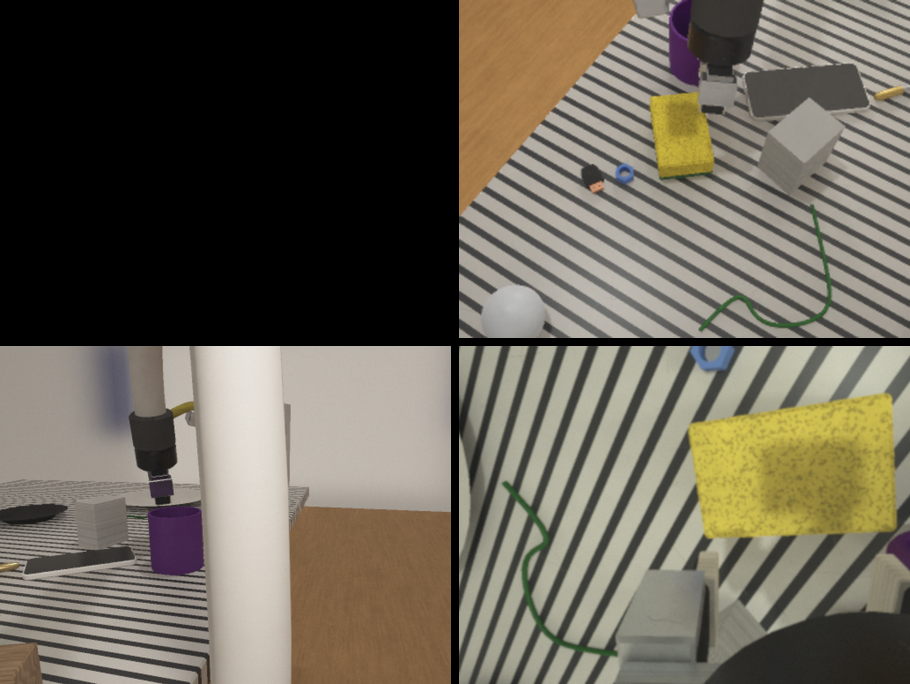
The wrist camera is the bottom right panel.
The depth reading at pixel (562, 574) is 27 cm.
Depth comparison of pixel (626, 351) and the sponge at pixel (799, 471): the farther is pixel (626, 351).
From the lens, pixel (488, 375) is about 25 cm away.
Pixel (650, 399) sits 20 cm from the camera.
